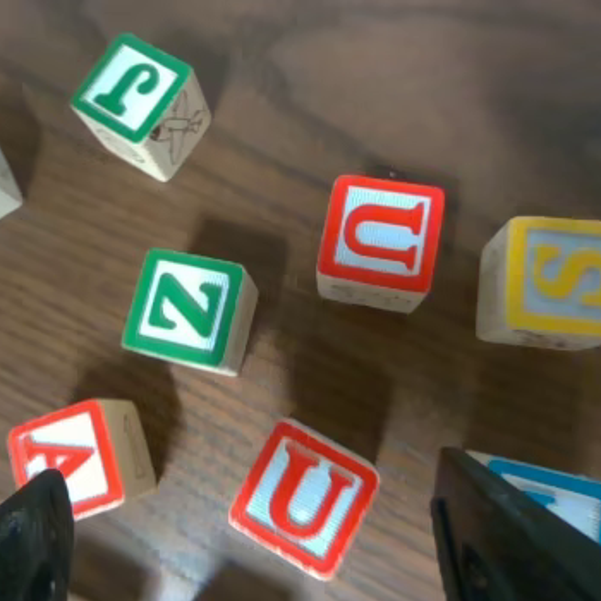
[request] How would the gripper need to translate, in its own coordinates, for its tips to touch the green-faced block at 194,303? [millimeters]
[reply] 12 left / 7 up / 70 forward
